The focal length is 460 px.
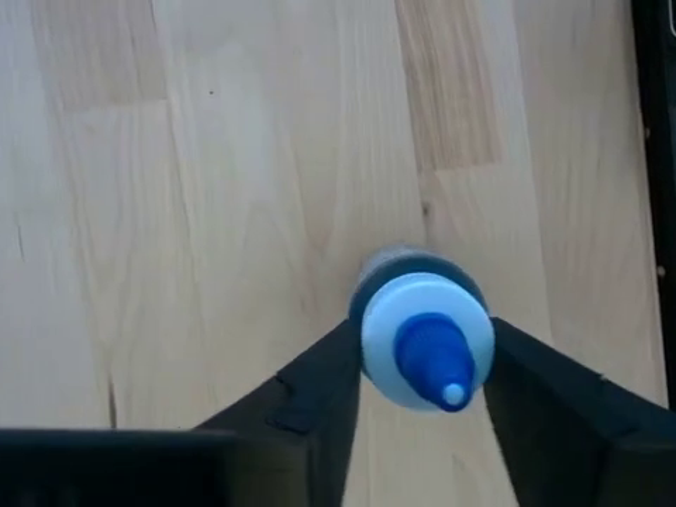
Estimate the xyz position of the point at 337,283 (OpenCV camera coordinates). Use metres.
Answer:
(0.000, 0.013, 0.202)

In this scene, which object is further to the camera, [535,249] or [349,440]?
[535,249]

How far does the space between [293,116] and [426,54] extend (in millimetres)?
65

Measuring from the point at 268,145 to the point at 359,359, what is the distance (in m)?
0.132

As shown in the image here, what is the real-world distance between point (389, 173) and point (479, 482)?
0.146 meters

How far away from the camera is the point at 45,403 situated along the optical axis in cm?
20.1

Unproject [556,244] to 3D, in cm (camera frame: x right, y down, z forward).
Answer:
(10.0, -0.4, 20.2)

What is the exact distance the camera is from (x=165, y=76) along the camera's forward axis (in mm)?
200

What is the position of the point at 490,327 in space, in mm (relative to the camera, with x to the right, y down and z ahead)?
(30, 15, 88)

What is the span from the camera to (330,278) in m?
0.202

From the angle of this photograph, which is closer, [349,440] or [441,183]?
[349,440]

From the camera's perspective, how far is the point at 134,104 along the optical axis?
200 mm

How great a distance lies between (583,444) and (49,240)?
0.213 meters

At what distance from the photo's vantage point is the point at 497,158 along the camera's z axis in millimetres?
201

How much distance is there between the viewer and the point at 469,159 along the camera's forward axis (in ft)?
0.661

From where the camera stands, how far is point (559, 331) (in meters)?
0.203

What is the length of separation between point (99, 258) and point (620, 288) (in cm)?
23.3

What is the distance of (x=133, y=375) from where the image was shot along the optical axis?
7.93 inches

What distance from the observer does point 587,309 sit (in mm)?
202

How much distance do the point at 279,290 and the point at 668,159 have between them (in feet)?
0.577
